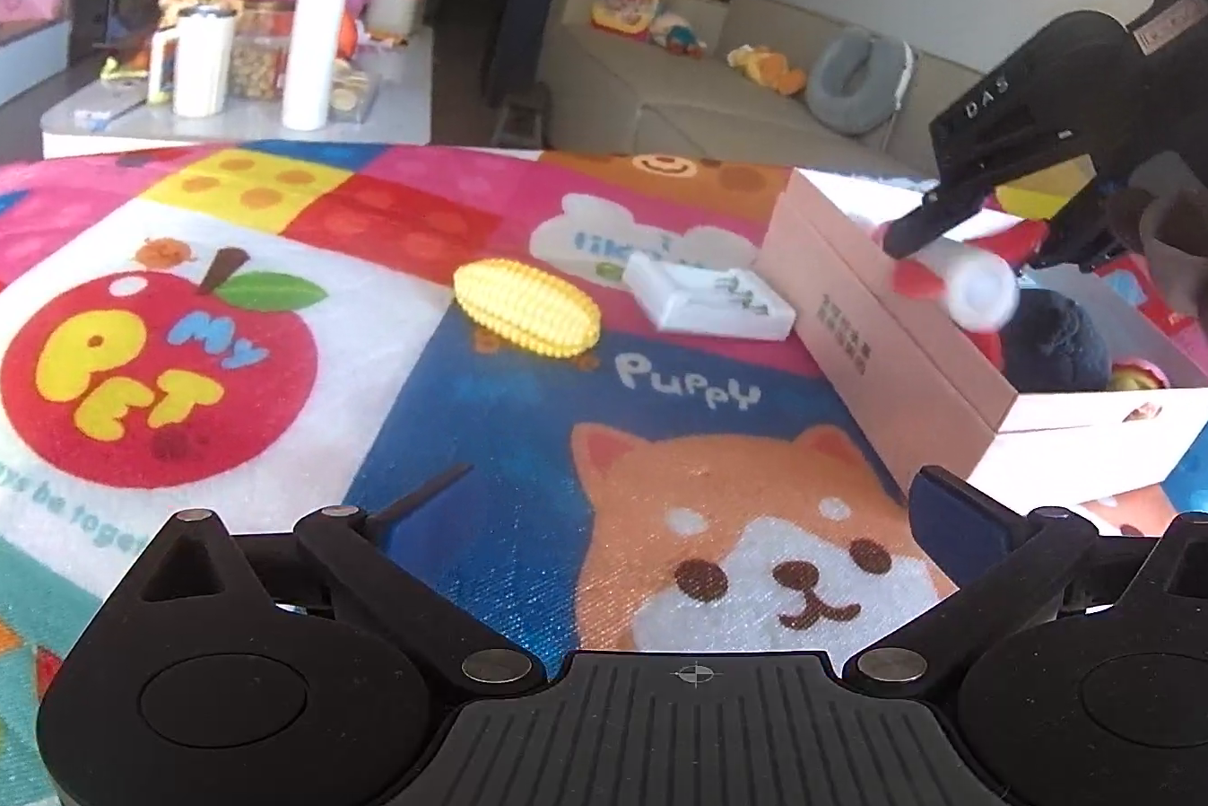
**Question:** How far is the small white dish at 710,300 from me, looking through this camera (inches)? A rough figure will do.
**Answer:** 13 inches

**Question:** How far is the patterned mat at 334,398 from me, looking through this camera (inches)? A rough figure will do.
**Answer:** 8 inches

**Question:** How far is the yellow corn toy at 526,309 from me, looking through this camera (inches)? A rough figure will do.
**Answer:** 10 inches

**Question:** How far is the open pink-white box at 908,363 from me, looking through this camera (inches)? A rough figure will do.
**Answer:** 10 inches

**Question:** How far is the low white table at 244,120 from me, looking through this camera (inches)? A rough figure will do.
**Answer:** 27 inches

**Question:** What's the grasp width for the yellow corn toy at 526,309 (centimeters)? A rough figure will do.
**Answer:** 3 centimeters

